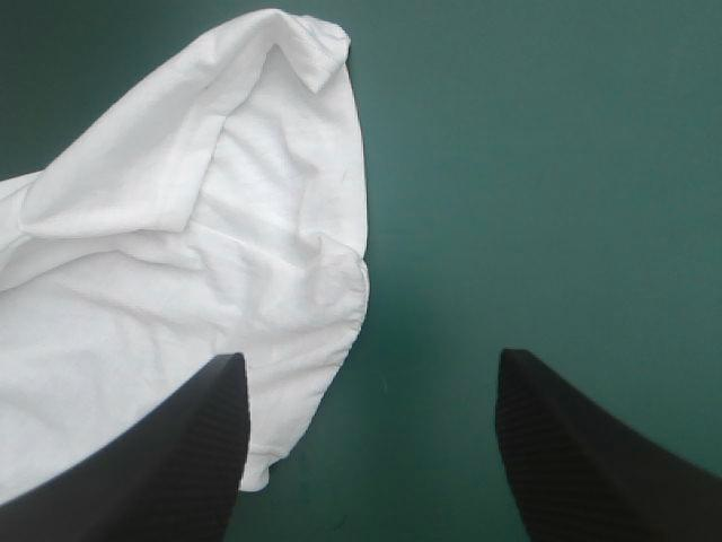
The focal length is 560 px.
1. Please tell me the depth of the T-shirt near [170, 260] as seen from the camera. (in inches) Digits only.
11.7
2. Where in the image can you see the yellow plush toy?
Not in frame
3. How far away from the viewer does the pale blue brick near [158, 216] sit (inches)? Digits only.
Not in the image
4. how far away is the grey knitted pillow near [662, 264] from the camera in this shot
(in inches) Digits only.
Can't see any grey knitted pillow
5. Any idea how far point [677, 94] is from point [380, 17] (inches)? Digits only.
6.4
